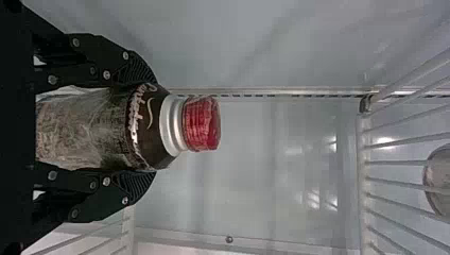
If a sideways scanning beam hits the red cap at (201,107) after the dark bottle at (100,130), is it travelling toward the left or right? Right.
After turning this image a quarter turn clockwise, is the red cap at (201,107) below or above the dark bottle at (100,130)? Below.
